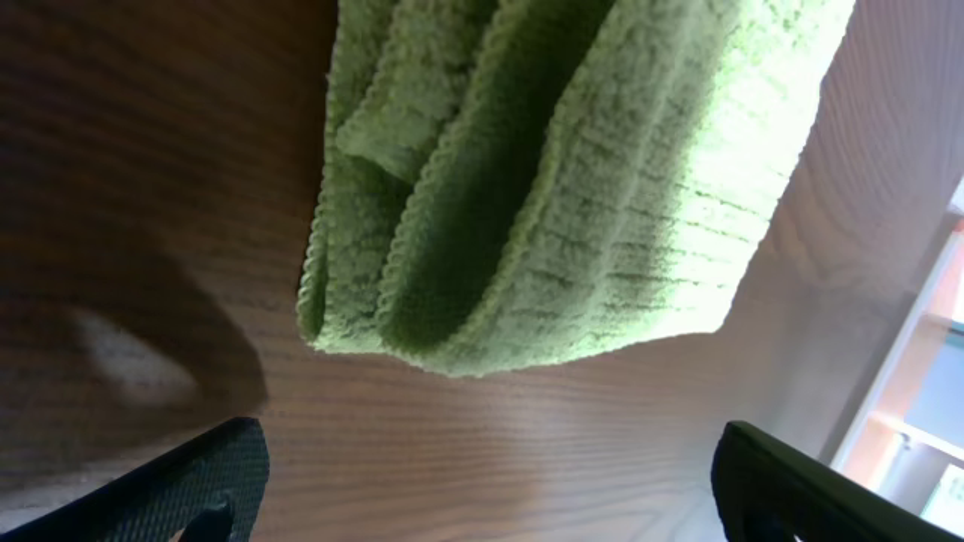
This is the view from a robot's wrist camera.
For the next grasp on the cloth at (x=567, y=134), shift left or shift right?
right
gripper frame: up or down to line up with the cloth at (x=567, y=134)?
up
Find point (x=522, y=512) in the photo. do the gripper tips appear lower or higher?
higher
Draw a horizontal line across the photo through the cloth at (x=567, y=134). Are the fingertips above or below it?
below
